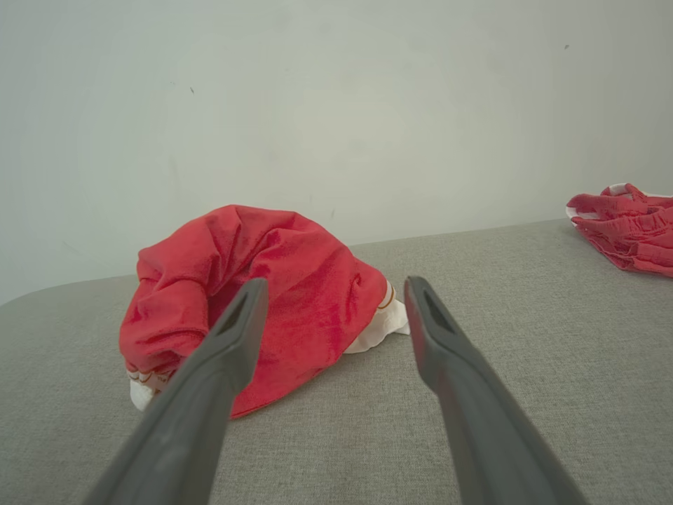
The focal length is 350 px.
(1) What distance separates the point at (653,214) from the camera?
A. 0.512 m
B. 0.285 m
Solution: B
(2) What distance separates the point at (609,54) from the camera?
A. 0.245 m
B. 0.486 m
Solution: B
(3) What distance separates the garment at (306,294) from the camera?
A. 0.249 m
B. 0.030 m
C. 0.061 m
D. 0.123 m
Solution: A
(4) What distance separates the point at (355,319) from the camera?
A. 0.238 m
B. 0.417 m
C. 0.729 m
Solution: A
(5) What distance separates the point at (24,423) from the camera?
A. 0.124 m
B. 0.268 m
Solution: B
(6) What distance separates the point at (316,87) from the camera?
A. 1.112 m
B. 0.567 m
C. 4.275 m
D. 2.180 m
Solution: B
